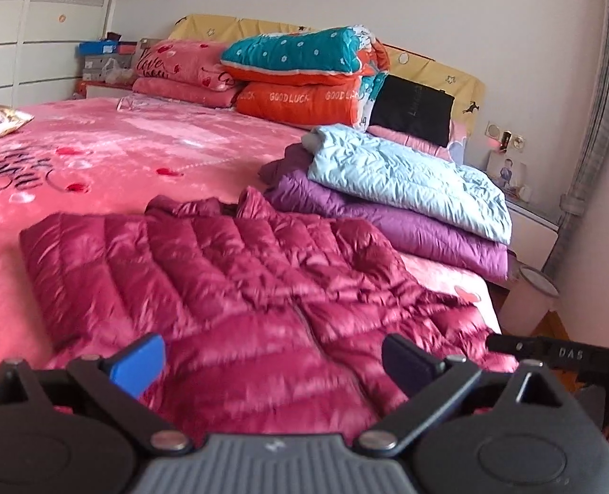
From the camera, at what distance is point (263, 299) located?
12.27 inches

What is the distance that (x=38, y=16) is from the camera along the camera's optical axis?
1447mm

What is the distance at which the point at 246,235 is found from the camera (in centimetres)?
38.7

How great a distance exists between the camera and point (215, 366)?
248mm

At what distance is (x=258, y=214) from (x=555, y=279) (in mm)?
1849

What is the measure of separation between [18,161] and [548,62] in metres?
2.260

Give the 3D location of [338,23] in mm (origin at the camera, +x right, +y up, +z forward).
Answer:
(215, 1253, 1693)

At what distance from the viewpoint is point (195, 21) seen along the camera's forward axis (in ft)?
6.067

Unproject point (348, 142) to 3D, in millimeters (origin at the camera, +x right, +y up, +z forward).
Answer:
(85, 198, 646)

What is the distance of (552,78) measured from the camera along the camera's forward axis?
141.1 cm

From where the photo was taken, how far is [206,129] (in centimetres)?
105.2

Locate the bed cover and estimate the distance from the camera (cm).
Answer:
[40,187], 44.5 cm

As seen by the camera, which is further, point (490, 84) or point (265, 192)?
point (490, 84)

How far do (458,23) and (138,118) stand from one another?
1.660 meters

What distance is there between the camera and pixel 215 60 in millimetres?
1446

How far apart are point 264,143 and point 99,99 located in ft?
3.013

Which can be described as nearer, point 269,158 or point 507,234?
point 507,234

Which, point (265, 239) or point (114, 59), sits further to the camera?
point (114, 59)
